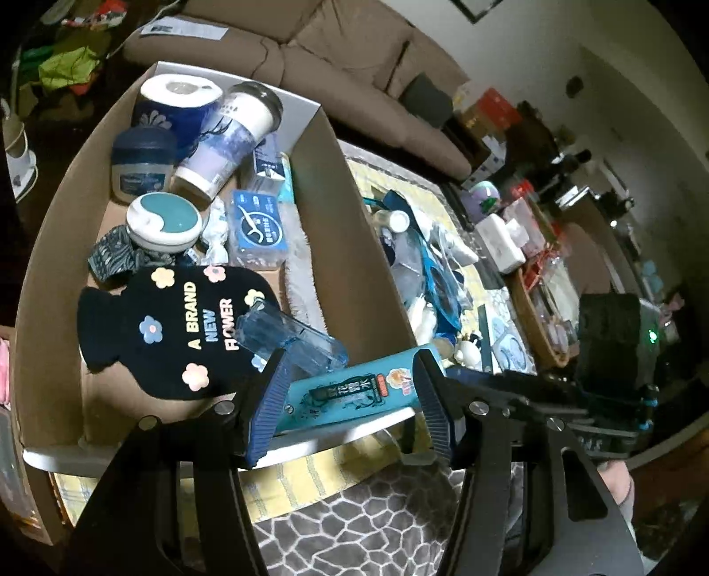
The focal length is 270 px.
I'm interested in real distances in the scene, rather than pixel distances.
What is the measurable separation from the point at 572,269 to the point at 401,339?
193.8cm

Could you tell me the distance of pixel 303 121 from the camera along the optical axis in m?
0.347

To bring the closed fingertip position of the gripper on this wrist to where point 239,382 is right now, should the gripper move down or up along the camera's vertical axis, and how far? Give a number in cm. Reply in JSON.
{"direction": "down", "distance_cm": 4.1}

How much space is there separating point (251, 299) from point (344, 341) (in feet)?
0.314

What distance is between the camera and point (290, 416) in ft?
0.528

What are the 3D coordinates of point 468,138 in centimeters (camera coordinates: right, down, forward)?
(77.5, -98.4, 151.5)

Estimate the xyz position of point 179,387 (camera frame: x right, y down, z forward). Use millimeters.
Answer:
(-123, 73, 157)

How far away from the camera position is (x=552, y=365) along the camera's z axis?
0.582 meters

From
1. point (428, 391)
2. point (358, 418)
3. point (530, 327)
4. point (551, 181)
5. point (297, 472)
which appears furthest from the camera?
point (551, 181)

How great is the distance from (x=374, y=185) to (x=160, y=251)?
43.7 centimetres

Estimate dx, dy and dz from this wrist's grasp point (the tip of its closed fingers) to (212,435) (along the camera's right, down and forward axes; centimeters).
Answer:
(-4.1, 0.9, -6.7)

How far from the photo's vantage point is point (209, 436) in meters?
0.063

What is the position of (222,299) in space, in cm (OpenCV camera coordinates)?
(-11.2, 1.2, 21.7)

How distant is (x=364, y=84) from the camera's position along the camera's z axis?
1.106 m

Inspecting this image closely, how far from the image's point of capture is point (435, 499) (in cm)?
24.7

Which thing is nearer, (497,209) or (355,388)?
(355,388)

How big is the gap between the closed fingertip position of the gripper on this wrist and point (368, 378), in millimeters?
46

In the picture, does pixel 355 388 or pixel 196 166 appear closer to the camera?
pixel 355 388

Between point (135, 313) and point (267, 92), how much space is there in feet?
0.838

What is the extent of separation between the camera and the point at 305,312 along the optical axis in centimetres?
25.7

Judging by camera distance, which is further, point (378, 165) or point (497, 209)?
point (497, 209)

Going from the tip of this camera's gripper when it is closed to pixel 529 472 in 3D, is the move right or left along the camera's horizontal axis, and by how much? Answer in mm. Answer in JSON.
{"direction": "right", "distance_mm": 55}

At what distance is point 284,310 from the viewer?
0.262 meters

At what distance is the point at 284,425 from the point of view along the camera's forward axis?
0.159m

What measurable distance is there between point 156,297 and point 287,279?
0.130 metres

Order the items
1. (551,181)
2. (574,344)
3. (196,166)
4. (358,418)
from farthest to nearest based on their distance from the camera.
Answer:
(551,181)
(574,344)
(196,166)
(358,418)

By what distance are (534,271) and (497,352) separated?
39.9 centimetres
